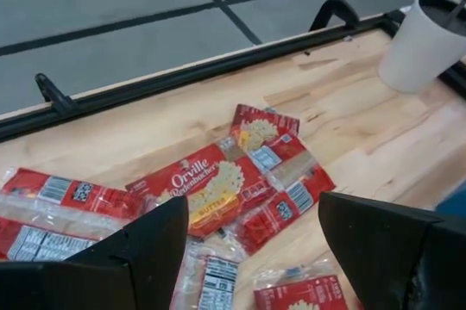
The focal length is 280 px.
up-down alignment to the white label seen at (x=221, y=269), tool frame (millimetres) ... down: 166
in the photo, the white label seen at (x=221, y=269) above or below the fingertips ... below
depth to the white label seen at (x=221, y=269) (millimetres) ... 307
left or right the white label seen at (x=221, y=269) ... left
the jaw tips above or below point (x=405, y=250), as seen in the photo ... above
